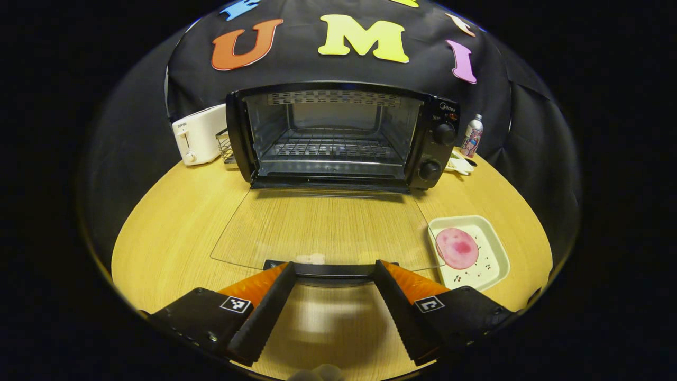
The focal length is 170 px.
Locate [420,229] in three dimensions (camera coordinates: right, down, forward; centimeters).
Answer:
(11.6, 5.5, 21.2)

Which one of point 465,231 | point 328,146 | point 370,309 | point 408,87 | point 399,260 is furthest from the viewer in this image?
point 408,87

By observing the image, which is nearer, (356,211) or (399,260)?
(399,260)

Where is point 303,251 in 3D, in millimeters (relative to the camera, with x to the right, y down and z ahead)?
(-39, 75, 185)

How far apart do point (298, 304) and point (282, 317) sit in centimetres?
2.5

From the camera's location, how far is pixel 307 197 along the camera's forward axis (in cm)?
26.1

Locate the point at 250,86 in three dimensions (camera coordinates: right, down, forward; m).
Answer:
(-0.296, -0.423, 0.409)

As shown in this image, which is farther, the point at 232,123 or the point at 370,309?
the point at 232,123

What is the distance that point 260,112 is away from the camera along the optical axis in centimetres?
22.3

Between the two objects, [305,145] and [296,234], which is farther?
[305,145]

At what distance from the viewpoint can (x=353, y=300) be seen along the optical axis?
139mm

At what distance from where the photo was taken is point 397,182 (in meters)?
0.254

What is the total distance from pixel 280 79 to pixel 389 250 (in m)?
0.611

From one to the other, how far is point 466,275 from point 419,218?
4.80 inches

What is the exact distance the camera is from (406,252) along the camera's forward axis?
185 mm

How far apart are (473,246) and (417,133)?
195 mm

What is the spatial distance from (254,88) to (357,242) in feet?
0.840

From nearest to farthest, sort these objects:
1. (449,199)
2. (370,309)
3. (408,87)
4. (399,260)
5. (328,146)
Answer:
(370,309) → (399,260) → (449,199) → (328,146) → (408,87)

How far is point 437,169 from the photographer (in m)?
0.213

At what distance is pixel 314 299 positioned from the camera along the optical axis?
0.456 feet

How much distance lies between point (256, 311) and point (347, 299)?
10.6cm

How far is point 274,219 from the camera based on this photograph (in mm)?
224

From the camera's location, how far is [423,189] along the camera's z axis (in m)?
0.276
